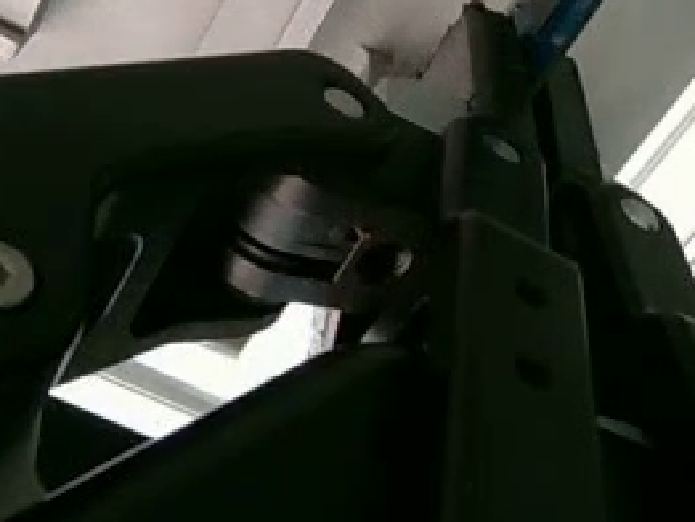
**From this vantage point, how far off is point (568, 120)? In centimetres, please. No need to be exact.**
14 centimetres.

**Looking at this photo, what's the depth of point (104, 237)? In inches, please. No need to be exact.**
4 inches.

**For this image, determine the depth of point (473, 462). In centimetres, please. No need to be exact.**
8 centimetres.

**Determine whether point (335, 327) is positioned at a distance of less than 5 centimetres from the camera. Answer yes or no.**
No.

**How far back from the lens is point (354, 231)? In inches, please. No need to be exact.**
4 inches.

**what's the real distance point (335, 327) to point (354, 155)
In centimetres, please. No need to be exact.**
2 centimetres.

